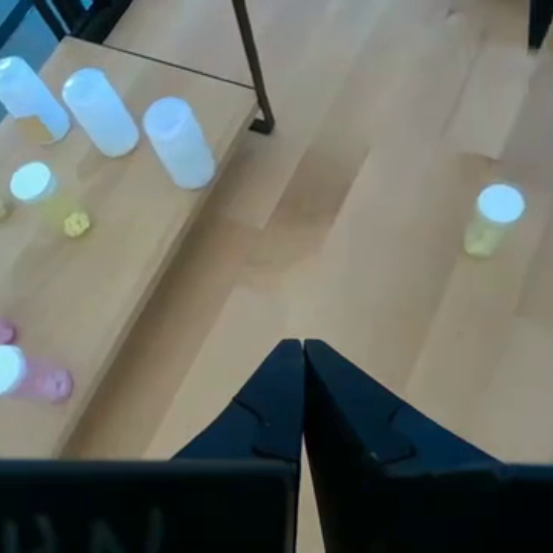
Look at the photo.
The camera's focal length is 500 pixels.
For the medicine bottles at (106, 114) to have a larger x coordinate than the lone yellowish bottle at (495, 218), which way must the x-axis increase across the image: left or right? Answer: left
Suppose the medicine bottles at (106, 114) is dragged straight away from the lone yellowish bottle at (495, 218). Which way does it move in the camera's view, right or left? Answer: left
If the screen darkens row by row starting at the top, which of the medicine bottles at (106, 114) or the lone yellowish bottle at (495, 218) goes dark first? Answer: the medicine bottles
